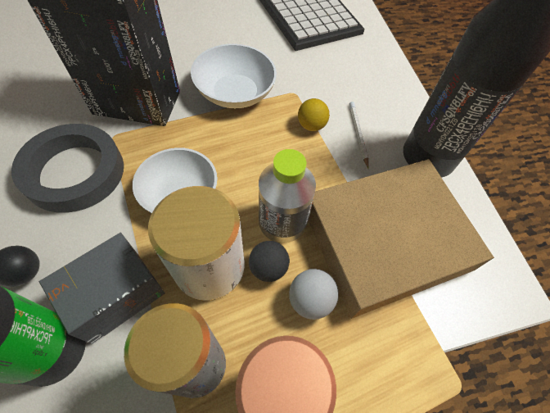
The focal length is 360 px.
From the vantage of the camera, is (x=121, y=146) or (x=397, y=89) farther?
(x=397, y=89)

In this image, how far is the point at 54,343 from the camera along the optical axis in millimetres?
304

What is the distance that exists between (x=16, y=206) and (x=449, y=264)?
0.48 meters

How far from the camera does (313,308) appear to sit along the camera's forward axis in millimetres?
338

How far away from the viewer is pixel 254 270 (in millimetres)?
365

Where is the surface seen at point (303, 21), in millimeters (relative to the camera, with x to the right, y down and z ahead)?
(47, -303, 591)

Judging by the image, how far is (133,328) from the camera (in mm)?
238

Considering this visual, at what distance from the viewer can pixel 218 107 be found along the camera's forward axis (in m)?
0.51

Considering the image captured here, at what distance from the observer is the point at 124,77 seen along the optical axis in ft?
1.40

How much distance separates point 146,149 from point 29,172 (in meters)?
0.13

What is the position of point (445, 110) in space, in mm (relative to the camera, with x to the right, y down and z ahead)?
(187, -105, 383)

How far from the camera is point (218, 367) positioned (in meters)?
0.29

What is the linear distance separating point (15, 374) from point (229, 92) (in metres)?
0.40

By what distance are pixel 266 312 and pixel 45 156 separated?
0.32 m

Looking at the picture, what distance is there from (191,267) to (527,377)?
50.22 inches

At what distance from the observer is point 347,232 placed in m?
0.38

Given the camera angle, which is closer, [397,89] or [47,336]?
[47,336]

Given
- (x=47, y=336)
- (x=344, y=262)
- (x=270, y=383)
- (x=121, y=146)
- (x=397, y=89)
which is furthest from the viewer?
(x=397, y=89)

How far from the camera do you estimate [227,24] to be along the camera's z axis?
0.60 metres

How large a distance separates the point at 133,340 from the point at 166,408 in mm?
140

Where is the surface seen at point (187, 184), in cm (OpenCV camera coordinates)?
(-10.5, -2.6, 44.3)

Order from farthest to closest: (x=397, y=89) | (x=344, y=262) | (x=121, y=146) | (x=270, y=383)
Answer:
1. (x=397, y=89)
2. (x=121, y=146)
3. (x=344, y=262)
4. (x=270, y=383)
